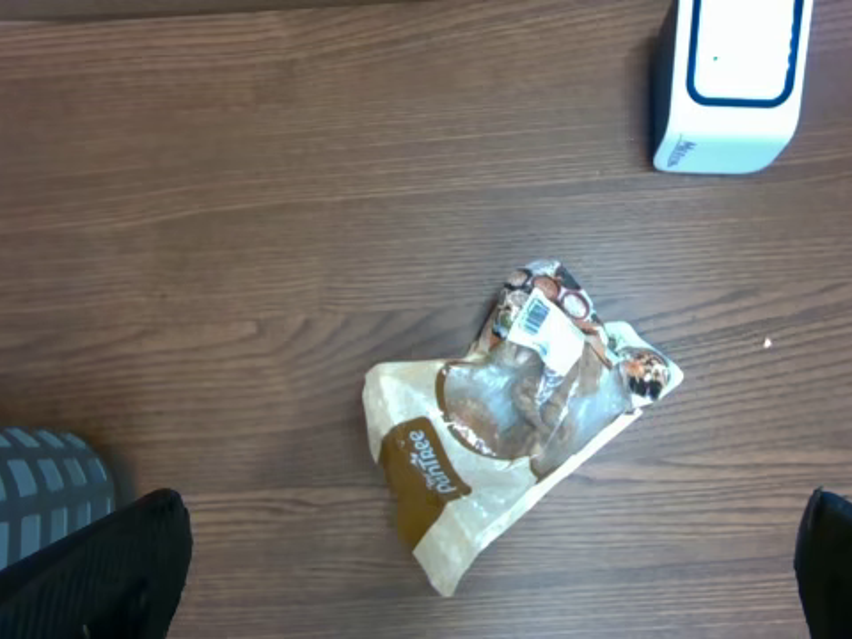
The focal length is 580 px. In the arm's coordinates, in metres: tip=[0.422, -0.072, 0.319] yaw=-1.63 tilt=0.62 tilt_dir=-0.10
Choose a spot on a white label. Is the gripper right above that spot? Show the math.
White label: at (544, 331)
Where the gripper would land: (469, 447)
Error right in the picture ≈ 0.047 m
Error up in the picture ≈ 0.076 m
Picture right, in the arm's axes = (cos(yaw), sin(yaw)) = (cos(-1.63), sin(-1.63)) = (-0.059, -0.998)
Picture up, in the arm's axes = (-sin(yaw), cos(yaw)) = (0.998, -0.059)
Move = error right · picture right + error up · picture up = 0.047 · (-0.059, -0.998) + 0.076 · (0.998, -0.059) = (0.073, -0.051) m
Goal = tip + move = (0.422, -0.072) + (0.073, -0.051) = (0.495, -0.123) m
Distance to move = √(0.073² + (-0.051)²) = 0.089 m
Lined up (within 0.02 m)? 0.089 ≥ 0.02, so no
